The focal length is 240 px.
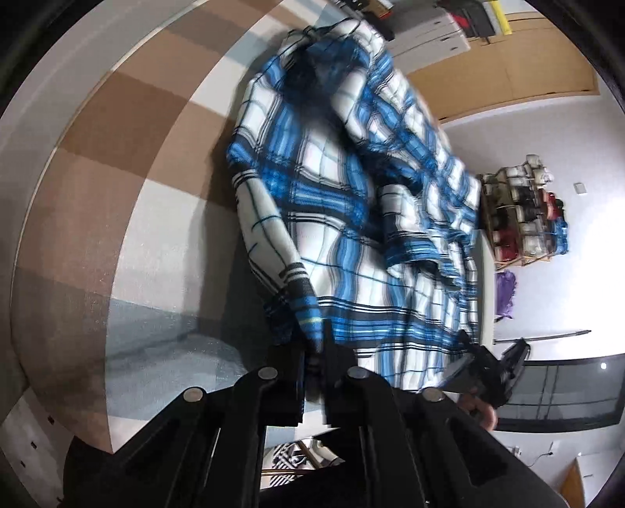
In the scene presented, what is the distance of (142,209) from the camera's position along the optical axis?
0.099m

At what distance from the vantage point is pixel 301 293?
0.340 ft

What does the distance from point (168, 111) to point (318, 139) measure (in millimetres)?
111

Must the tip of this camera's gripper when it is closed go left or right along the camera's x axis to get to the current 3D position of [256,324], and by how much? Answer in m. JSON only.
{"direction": "left", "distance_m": 0.033}

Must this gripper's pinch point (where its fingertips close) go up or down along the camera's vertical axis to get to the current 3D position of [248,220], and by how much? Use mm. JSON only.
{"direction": "up", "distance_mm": 58}

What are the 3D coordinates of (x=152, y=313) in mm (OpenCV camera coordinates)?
(-79, 23, 100)

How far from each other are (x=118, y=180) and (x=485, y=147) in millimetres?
2360

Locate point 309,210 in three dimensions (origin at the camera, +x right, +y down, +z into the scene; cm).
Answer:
(-0.2, -3.7, 15.1)

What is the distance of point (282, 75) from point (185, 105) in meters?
0.087

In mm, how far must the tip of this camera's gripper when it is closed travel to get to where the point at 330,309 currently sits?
32

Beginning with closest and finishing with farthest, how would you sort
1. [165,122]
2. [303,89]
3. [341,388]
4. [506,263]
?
[341,388] < [165,122] < [303,89] < [506,263]

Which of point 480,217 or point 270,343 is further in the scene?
point 480,217

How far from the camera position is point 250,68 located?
0.141 m

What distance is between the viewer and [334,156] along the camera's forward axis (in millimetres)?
175

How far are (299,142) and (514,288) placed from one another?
61.77 inches

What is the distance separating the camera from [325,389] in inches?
2.93

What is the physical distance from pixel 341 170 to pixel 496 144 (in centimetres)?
222.2

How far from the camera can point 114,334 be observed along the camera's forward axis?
0.084 meters

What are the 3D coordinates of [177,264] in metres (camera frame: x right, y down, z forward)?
(-0.069, -0.002, 0.112)

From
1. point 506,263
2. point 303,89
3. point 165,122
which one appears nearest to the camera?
point 165,122

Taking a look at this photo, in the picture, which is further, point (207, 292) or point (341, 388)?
point (207, 292)

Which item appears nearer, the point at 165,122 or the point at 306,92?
the point at 165,122

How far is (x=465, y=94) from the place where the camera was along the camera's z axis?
1352mm

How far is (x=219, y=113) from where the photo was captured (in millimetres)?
127

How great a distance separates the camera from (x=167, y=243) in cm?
10.8

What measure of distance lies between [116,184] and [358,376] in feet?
0.469

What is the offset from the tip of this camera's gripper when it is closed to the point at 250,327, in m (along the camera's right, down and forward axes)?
(-0.036, 0.001, 0.007)
